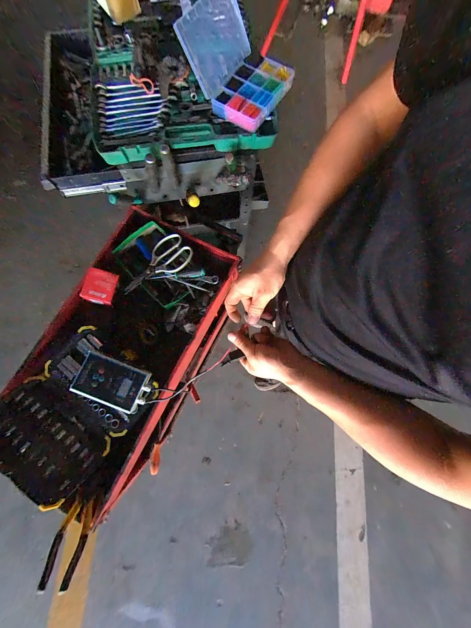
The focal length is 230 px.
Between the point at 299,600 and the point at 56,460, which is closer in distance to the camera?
the point at 56,460

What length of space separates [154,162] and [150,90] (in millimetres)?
217

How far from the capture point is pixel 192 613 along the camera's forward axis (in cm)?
101.7

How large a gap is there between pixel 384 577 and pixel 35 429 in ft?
7.00

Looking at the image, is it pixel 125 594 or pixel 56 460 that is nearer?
pixel 56 460

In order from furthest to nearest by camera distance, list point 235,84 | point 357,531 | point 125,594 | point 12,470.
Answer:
point 357,531, point 125,594, point 235,84, point 12,470

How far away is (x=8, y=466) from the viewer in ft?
1.54

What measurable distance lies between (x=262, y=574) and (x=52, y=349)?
53.93 inches

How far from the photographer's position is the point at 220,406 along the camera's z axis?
4.056 feet

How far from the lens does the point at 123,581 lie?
101.0 cm

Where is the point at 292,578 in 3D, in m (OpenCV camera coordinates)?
(0.273, 1.262, 1.097)

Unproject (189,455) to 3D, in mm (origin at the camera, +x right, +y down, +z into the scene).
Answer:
(-233, 714, 1163)

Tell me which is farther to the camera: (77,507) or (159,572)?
(159,572)

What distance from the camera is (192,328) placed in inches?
23.77

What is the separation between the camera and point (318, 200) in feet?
1.10

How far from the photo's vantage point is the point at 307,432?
122.7 cm

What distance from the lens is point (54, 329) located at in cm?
56.8

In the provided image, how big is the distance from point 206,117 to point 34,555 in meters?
1.84

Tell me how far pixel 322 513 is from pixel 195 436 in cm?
73.9

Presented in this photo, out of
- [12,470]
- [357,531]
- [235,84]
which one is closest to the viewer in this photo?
[12,470]

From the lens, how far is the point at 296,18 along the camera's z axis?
5.160ft

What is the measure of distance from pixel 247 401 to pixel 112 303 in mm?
912

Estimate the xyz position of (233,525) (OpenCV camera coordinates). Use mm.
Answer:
(-11, 1023, 1114)
